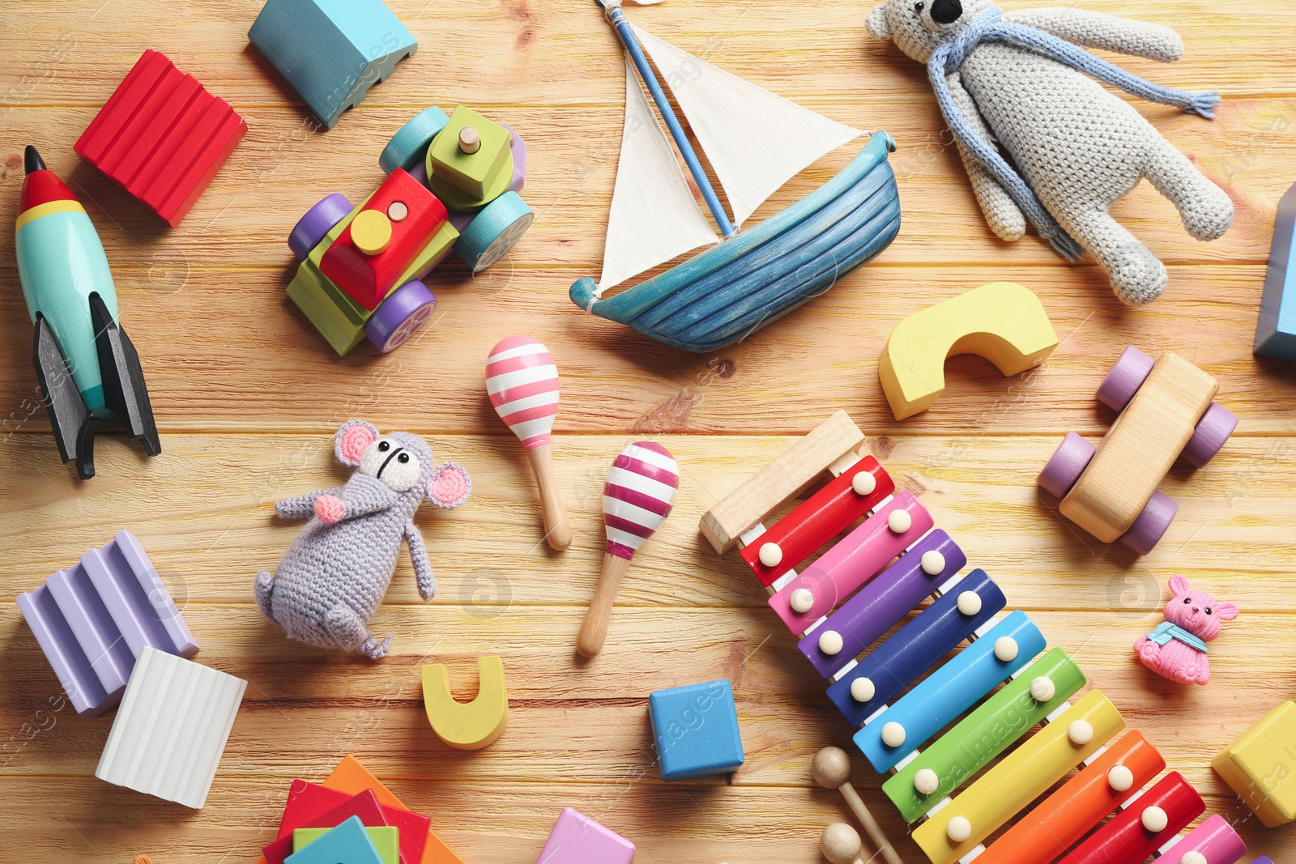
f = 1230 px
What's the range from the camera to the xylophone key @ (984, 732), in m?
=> Approximately 0.568m.
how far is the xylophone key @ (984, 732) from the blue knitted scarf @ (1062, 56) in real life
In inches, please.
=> They're about 13.6in apart.
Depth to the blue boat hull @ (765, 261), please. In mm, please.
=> 610mm from the camera.
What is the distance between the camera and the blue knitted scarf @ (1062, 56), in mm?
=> It's 636mm away.
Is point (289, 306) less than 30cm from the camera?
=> no
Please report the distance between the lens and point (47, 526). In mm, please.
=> Approximately 619mm.
